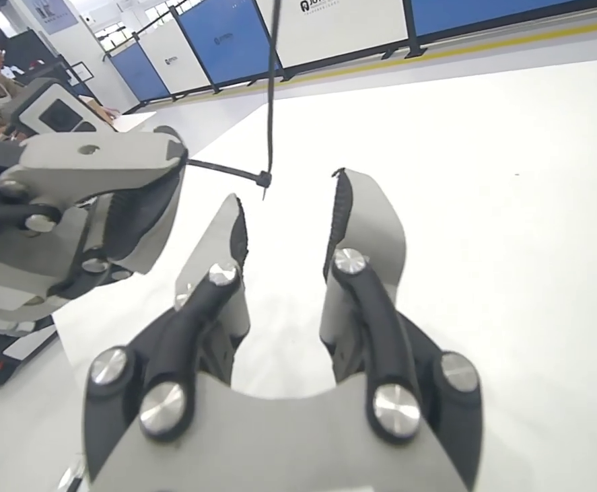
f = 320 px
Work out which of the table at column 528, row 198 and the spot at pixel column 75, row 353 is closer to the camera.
table at column 528, row 198

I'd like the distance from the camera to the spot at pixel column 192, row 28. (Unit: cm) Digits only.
300.5

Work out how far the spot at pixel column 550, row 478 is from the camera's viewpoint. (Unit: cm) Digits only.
15.4

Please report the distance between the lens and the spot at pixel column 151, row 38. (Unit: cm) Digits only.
337.0

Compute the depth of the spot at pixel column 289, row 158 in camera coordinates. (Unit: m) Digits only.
0.451

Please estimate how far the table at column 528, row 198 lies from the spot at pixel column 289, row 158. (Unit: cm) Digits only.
30.0

